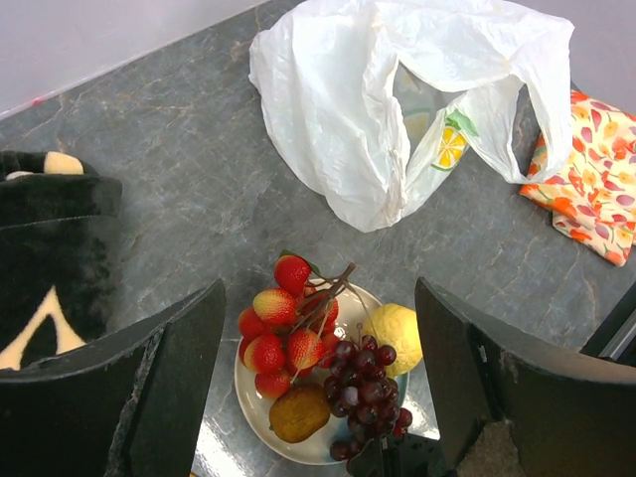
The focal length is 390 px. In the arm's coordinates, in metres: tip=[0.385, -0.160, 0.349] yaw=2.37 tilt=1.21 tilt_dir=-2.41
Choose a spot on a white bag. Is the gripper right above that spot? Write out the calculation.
White bag: pixel (462, 57)
Spot straight below the gripper: (275, 338)
Error right in the picture ~ 0.199 m
Error up in the picture ~ 0.313 m
Picture right, in the arm's axes = (cos(yaw), sin(yaw)) = (cos(2.37), sin(2.37)) = (-0.717, 0.697)
Picture up, in the arm's axes = (-sin(yaw), cos(yaw)) = (-0.697, -0.717)
Move = error right * picture right + error up * picture up = 0.199 * (-0.717, 0.697) + 0.313 * (-0.697, -0.717) = (-0.361, -0.086) m
Target = tip + move = (0.385, -0.160) + (-0.361, -0.086) = (0.024, -0.246) m
Length of the move = sqrt((-0.361)**2 + (-0.086)**2) = 0.371 m
Lined up (within 0.02 m)? 0.371 >= 0.02, so no
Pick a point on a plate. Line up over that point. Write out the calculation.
Plate: pixel (312, 451)
Spot straight below the gripper: (275, 338)
Error right in the picture ~ 0.050 m
Error up in the picture ~ -0.117 m
Picture right, in the arm's axes = (cos(yaw), sin(yaw)) = (cos(2.37), sin(2.37)) = (-0.717, 0.697)
Picture up, in the arm's axes = (-sin(yaw), cos(yaw)) = (-0.697, -0.717)
Move = error right * picture right + error up * picture up = 0.050 * (-0.717, 0.697) + (-0.117) * (-0.697, -0.717) = (0.046, 0.119) m
Target = tip + move = (0.385, -0.160) + (0.046, 0.119) = (0.431, -0.041) m
Length of the move = sqrt(0.046**2 + 0.119**2) = 0.128 m
Lined up to begin with (within 0.02 m)? 0.128 >= 0.02, so no
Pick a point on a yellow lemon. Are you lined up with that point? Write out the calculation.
Yellow lemon: pixel (392, 323)
Spot straight below the gripper: (275, 338)
Error right in the picture ~ 0.127 m
Error up in the picture ~ 0.019 m
Picture right, in the arm's axes = (cos(yaw), sin(yaw)) = (cos(2.37), sin(2.37)) = (-0.717, 0.697)
Picture up, in the arm's axes = (-sin(yaw), cos(yaw)) = (-0.697, -0.717)
Move = error right * picture right + error up * picture up = 0.127 * (-0.717, 0.697) + 0.019 * (-0.697, -0.717) = (-0.104, 0.075) m
Target = tip + move = (0.385, -0.160) + (-0.104, 0.075) = (0.281, -0.085) m
Length of the move = sqrt((-0.104)**2 + 0.075**2) = 0.128 m
Lined up (within 0.02 m)? 0.128 >= 0.02, so no
